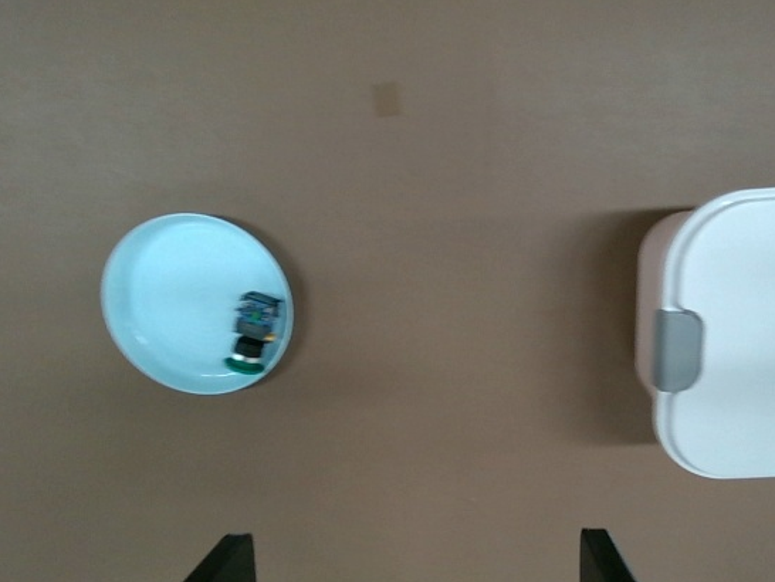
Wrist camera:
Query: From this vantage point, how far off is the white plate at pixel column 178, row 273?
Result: 21.9 inches
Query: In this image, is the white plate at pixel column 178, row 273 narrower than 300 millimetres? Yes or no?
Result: yes
